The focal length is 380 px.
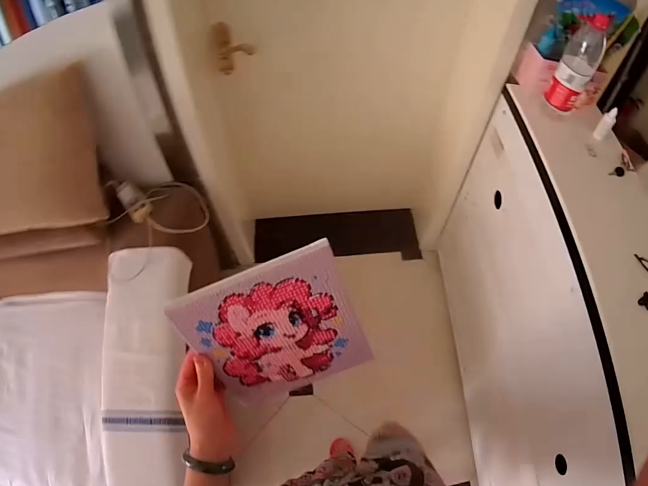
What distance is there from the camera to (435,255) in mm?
1662

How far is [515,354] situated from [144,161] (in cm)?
123.3

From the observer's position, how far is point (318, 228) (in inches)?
76.20

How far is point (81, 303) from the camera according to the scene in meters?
1.104

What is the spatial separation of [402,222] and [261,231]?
0.702 metres

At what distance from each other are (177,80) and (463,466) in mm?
1714

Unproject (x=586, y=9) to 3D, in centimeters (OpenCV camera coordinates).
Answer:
(59.7, -58.7, 62.2)

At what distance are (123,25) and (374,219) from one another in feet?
4.478

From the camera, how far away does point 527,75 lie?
84.8 cm

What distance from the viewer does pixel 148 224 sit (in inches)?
41.58

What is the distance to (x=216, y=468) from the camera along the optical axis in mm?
376

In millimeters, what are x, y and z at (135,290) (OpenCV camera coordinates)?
(-555, 130, 996)

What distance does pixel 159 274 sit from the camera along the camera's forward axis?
1.021 m

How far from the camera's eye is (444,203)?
1.435 m

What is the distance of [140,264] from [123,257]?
2.76 inches

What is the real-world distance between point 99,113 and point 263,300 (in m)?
0.863

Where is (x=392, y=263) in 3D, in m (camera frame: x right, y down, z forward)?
(0.338, 0.100, 1.855)

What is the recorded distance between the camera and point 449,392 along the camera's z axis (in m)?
1.666
